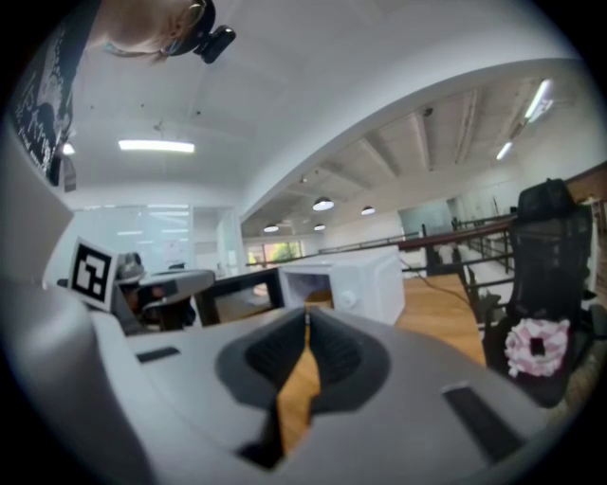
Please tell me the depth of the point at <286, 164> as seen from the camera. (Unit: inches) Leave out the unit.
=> 73.1
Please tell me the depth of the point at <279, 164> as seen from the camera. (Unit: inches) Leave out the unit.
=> 78.6
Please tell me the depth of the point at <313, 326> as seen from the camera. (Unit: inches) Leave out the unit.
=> 3.8
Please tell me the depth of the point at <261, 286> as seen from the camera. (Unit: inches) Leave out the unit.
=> 21.8
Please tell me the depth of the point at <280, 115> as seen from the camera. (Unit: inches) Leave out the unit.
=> 75.5
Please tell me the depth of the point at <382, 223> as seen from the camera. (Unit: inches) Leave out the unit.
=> 185.6
